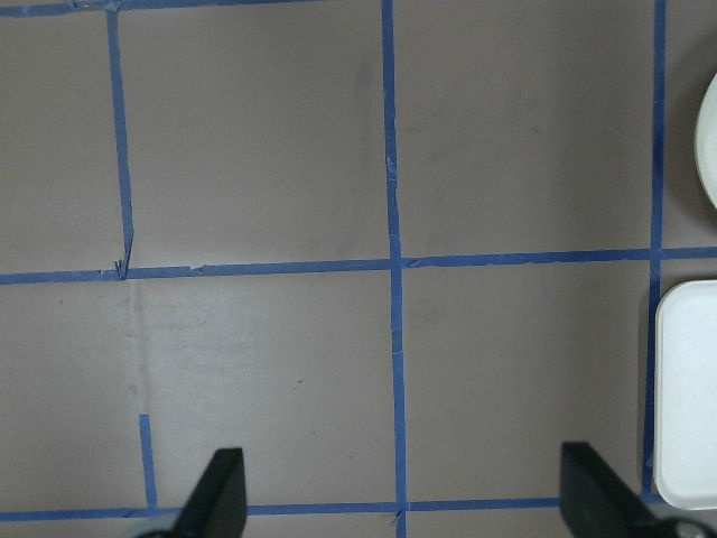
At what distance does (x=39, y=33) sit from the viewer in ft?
1.517

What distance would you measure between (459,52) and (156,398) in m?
0.428

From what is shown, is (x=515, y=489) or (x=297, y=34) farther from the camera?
(x=515, y=489)

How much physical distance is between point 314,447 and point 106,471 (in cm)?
20.7

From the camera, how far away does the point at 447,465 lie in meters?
0.507

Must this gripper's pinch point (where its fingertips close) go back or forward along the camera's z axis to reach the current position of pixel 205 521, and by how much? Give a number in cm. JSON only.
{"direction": "back", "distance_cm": 4.8}

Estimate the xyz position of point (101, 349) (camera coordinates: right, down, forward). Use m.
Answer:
(-0.248, 0.076, 0.497)

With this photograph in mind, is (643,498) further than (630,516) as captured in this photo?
Yes

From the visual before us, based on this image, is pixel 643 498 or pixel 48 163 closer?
pixel 48 163

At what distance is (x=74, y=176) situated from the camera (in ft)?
1.566

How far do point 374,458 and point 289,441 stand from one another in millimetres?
84

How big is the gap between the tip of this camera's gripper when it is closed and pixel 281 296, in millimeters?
341

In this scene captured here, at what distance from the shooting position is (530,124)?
0.467 metres

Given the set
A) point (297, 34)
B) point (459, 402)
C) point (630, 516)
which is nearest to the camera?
point (630, 516)

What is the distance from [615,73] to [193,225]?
1.324 ft

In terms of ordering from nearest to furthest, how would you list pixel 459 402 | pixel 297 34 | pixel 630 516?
pixel 630 516 < pixel 297 34 < pixel 459 402

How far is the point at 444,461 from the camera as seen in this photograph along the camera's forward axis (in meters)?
0.506

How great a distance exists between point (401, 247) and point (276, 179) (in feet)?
0.427

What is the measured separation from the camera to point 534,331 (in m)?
0.489

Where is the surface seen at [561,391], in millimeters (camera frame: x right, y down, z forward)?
(191, 117, 496)

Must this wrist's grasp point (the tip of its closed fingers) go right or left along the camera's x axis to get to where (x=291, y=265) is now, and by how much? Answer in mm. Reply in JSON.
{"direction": "left", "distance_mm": 76}

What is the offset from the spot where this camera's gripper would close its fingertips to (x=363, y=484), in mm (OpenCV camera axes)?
(-9, 153, 350)

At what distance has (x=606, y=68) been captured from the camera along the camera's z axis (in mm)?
460

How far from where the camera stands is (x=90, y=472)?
513 mm

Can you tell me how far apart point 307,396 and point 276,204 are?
18.4 cm

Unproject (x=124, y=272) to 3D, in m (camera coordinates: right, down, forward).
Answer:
(-0.221, 0.004, 0.487)

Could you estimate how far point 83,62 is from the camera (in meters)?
0.465
